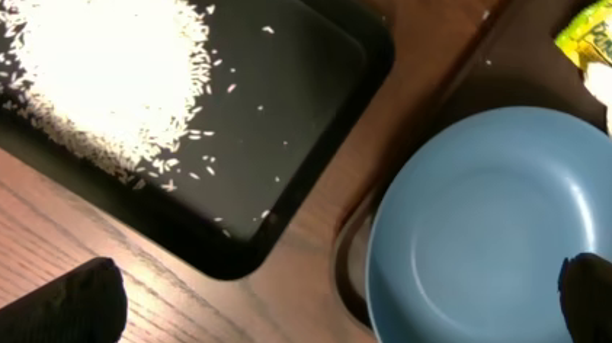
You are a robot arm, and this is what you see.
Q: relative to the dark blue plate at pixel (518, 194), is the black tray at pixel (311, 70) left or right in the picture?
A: left
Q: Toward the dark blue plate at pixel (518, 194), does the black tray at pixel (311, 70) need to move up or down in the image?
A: down
